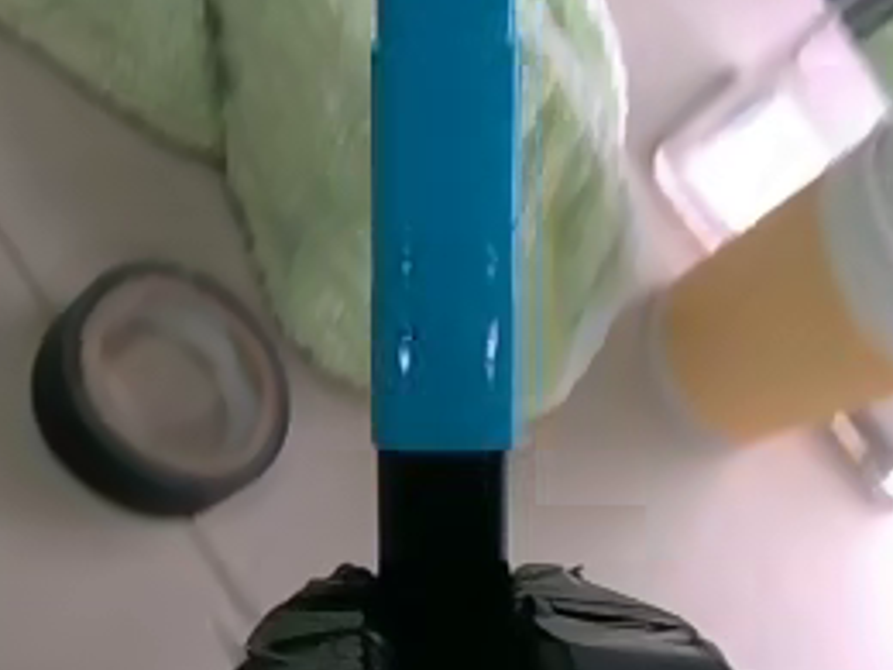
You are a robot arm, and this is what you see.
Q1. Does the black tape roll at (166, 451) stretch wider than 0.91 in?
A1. yes

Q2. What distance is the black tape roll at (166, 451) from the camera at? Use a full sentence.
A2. Measured from the camera, the black tape roll at (166, 451) is 27 cm away.

